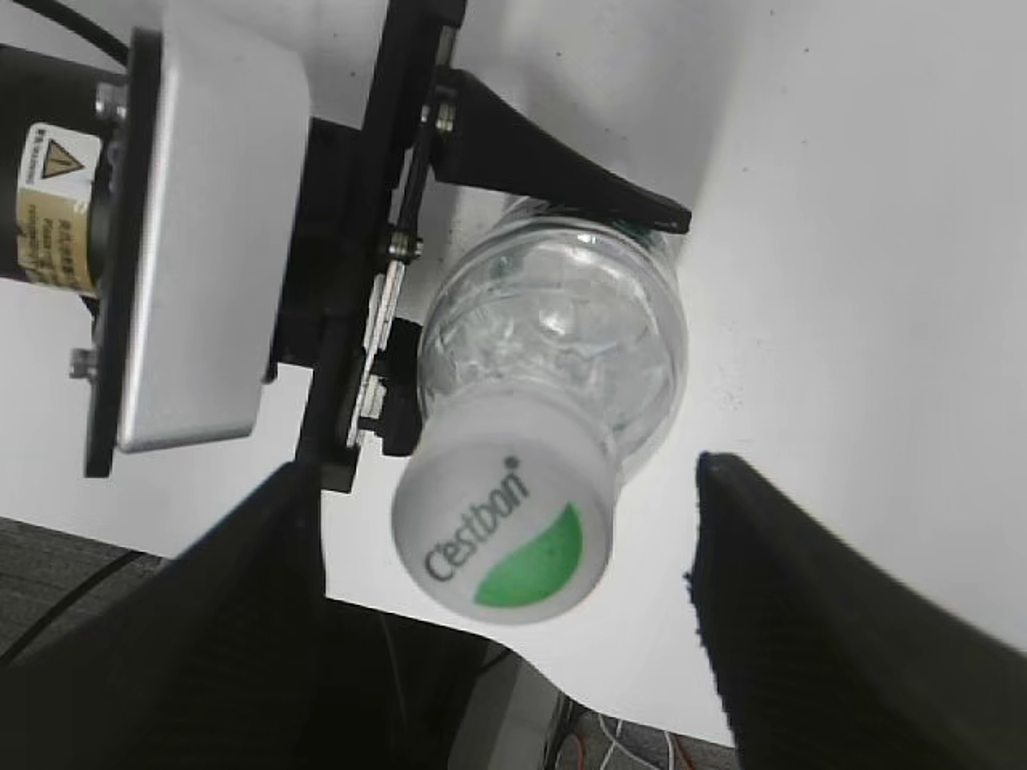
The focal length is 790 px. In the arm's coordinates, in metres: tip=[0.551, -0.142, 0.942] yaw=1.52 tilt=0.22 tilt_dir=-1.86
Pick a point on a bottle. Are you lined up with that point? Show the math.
Bottle: at (551, 364)
Where the gripper would land: (509, 520)
Error right in the picture ≈ 0.001 m
Error up in the picture ≈ 0.011 m
Picture right, in the arm's axes = (cos(yaw), sin(yaw)) = (cos(1.52), sin(1.52)) = (0.051, 0.999)
Picture up, in the arm's axes = (-sin(yaw), cos(yaw)) = (-0.999, 0.051)
Move = error right · picture right + error up · picture up = 0.001 · (0.051, 0.999) + 0.011 · (-0.999, 0.051) = (-0.011, 0.002) m
Goal = tip + move = (0.551, -0.142) + (-0.011, 0.002) = (0.540, -0.140) m
Distance to move = √((-0.011)² + 0.002²) = 0.011 m
Lined up (within 0.02 m)? 0.011 < 0.02, so yes
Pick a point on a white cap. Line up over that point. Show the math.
White cap: at (504, 501)
Where the gripper would land: (509, 520)
Error right in the picture ≈ 0.002 m
Error up in the picture ≈ 0.011 m
Picture right, in the arm's axes = (cos(yaw), sin(yaw)) = (cos(1.52), sin(1.52)) = (0.051, 0.999)
Picture up, in the arm's axes = (-sin(yaw), cos(yaw)) = (-0.999, 0.051)
Move = error right · picture right + error up · picture up = 0.002 · (0.051, 0.999) + 0.011 · (-0.999, 0.051) = (-0.011, 0.003) m
Goal = tip + move = (0.551, -0.142) + (-0.011, 0.003) = (0.540, -0.139) m
Distance to move = √((-0.011)² + 0.003²) = 0.011 m
Already lined up (within 0.02 m)? 0.011 < 0.02, so yes
